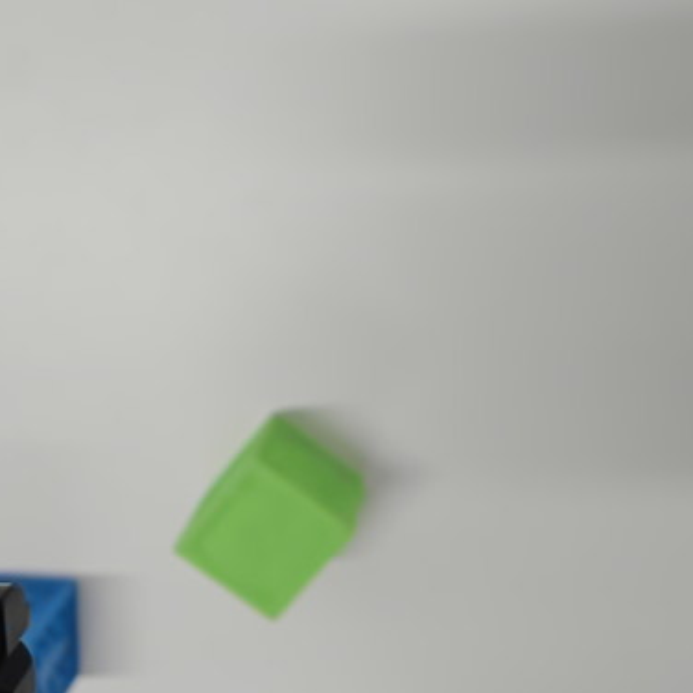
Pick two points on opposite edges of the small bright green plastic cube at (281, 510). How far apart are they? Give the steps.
True size ≈ 7.4 cm
Edges: (226, 587), (325, 451)
Size in the image = √((325 − 226)² + (587 − 451)²) = 168 px
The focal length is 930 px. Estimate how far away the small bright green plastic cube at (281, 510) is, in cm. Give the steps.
Depth = focal length × true size ÷ size in the image = 930 × 7.4 ÷ 168 = 41.0 cm
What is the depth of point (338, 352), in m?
0.420
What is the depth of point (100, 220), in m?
0.406
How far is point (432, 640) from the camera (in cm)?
45.8
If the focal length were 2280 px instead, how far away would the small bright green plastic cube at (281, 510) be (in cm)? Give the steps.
Depth = focal length × true size ÷ size in the image = 2280 × 7.4 ÷ 168 = 100.4 cm
